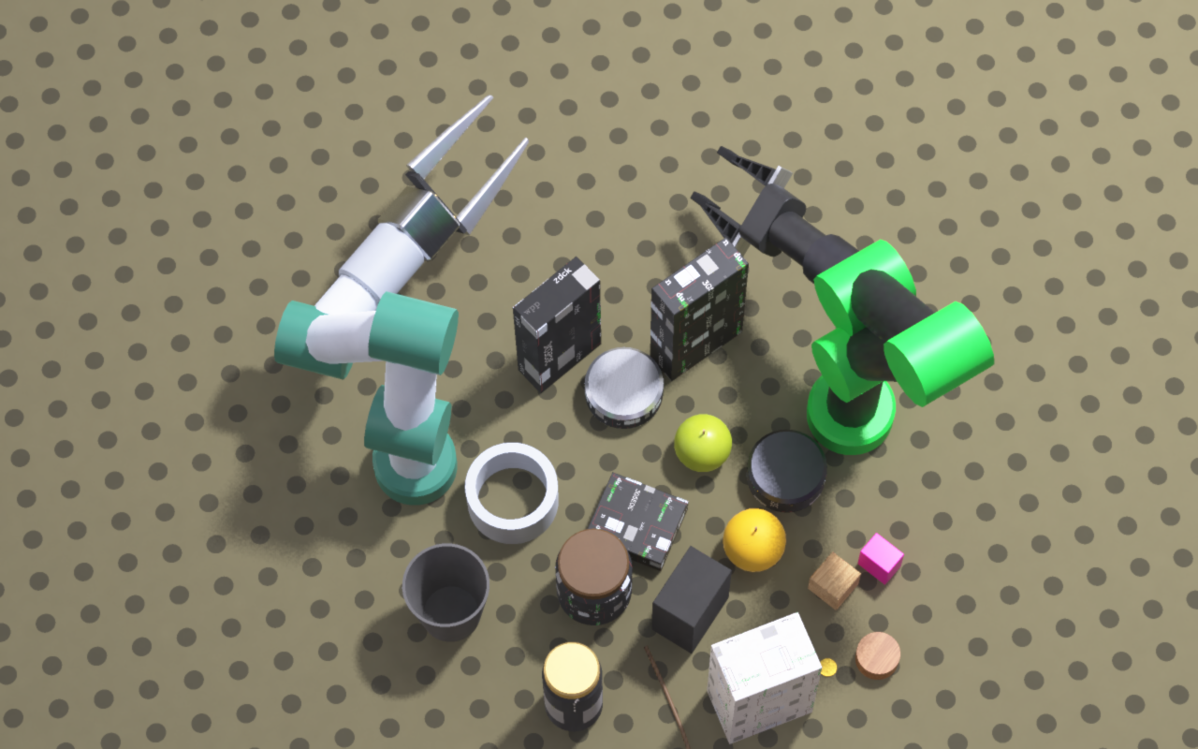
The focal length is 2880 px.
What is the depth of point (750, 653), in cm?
285.8
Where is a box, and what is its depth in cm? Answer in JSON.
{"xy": [698, 309], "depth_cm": 301.1}
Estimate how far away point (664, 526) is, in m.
3.055
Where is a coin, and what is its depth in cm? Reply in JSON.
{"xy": [828, 667], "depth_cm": 302.0}
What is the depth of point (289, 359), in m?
3.034
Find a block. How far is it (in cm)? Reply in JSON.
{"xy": [881, 558], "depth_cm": 302.4}
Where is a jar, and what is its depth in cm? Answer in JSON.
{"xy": [573, 686], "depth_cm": 287.8}
